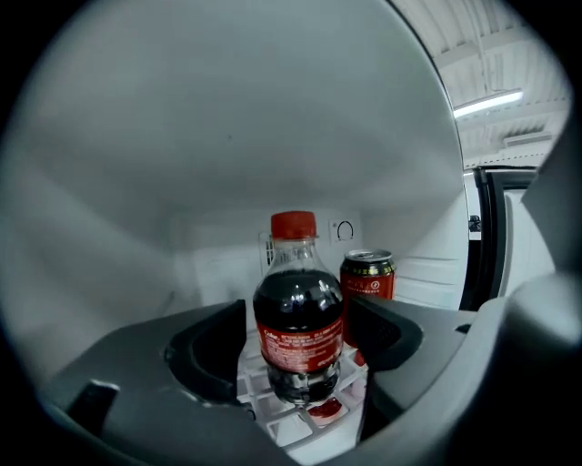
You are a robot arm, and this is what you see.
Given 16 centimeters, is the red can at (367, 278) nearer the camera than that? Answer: Yes
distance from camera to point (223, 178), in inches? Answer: Approx. 3.1 inches
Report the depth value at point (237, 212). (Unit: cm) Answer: Approx. 16.9 centimeters
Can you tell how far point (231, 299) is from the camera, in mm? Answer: Approx. 171 millimeters
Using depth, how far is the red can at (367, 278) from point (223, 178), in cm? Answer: Approx. 14.6 centimeters
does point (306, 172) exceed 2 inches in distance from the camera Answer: Yes
